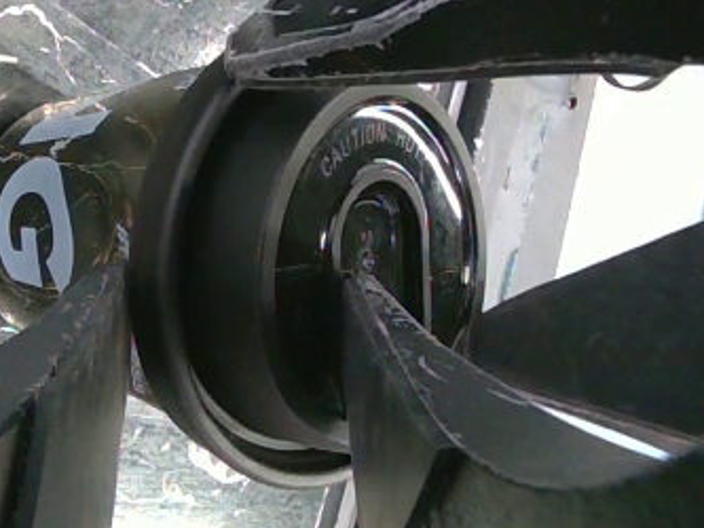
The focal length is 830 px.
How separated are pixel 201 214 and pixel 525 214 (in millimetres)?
343

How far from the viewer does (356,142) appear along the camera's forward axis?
14.7 cm

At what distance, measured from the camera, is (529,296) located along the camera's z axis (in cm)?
18.7

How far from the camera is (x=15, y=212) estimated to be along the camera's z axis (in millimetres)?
171

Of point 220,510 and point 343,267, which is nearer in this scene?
point 343,267

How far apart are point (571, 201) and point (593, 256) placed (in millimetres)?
58

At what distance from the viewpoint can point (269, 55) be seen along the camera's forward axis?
122 millimetres

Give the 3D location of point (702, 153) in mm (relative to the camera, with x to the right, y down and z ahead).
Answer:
(298, -97, 739)

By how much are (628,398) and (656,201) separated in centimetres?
52.0

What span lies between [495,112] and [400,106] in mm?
276

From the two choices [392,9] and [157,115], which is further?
[157,115]

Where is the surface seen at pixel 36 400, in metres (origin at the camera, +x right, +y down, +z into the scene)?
(-0.032, 0.014, 0.082)

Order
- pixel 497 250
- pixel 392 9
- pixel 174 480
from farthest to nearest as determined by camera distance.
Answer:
pixel 497 250, pixel 174 480, pixel 392 9

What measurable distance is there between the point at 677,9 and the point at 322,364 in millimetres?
54

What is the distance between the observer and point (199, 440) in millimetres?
140

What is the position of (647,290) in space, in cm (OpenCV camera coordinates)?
(5.8, 0.5, 17.3)

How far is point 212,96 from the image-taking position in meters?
0.135

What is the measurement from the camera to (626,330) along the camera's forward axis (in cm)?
17.0

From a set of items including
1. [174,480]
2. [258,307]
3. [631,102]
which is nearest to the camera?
[258,307]

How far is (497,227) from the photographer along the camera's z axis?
17.01 inches

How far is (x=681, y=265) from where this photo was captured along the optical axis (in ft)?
0.567

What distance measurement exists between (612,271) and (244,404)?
0.281 ft

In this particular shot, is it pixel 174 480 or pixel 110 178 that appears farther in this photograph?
pixel 174 480
